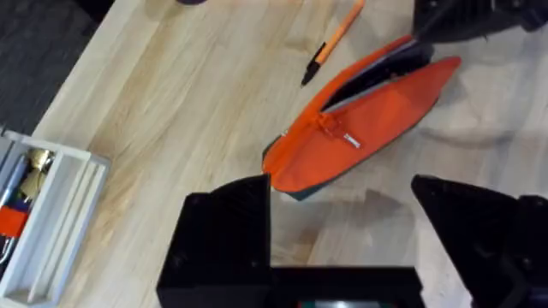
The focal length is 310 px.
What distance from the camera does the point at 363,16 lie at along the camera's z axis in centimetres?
41.4

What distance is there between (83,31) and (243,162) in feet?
5.236

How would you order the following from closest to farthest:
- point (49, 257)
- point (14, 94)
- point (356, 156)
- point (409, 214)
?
point (356, 156)
point (409, 214)
point (49, 257)
point (14, 94)

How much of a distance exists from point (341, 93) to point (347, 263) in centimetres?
18.4

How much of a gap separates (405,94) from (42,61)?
1.804 metres

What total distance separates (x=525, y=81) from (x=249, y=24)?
0.349 metres

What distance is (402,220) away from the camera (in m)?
0.347

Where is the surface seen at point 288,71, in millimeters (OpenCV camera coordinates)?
(22, -112, 407)

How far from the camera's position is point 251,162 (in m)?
0.382

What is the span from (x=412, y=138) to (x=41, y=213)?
439mm

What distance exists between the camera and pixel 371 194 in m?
0.357

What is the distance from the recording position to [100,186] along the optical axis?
1.285 ft

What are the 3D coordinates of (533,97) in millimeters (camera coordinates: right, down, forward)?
(305, -69, 363)

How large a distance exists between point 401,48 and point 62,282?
46.5 cm

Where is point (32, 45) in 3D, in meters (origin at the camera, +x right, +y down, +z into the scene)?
(-1.200, -0.561, 1.568)

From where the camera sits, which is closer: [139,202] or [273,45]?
[139,202]

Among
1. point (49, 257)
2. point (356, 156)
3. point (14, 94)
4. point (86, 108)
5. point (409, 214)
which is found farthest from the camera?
point (14, 94)

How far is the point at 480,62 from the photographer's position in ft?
1.248

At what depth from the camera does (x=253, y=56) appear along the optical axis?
1.372 ft

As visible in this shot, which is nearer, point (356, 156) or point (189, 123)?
point (356, 156)

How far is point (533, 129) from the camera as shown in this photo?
35.4 cm

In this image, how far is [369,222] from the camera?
35.0 cm

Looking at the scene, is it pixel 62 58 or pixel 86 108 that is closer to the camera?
pixel 86 108
